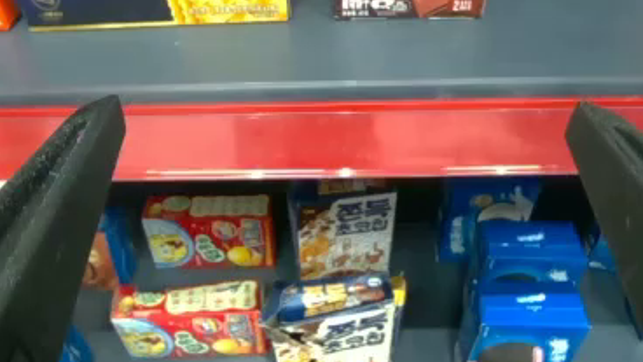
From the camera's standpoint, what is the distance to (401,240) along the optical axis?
0.704 metres

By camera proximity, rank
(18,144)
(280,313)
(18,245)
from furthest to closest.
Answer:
(280,313) → (18,144) → (18,245)

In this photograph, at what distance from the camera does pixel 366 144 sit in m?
0.300

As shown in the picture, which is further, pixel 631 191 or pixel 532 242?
pixel 532 242

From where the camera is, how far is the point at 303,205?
554 mm

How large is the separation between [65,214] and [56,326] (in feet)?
0.060

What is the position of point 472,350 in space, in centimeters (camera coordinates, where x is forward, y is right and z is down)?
(54.5, 13.9, 15.4)

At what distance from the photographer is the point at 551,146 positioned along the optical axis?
0.303 metres

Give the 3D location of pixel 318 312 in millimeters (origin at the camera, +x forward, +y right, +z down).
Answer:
(496, -2, 110)

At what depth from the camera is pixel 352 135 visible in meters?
0.298

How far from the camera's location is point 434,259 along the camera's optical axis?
691 mm

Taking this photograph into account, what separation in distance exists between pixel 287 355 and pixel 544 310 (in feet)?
0.756

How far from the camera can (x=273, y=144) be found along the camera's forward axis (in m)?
0.299

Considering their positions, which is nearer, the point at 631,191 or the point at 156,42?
the point at 631,191

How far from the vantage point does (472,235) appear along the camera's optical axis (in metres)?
0.642

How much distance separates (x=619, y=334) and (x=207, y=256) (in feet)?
1.514

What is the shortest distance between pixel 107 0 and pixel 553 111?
0.251 metres

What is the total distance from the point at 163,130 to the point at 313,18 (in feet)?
0.378

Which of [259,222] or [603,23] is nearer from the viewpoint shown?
[603,23]

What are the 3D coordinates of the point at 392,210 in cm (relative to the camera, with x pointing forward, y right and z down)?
(57.7, 7.0, 2.8)

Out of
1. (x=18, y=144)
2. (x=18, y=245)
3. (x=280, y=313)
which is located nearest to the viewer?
(x=18, y=245)

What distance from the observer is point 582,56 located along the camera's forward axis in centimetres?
31.8

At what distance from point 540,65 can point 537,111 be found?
0.032 m
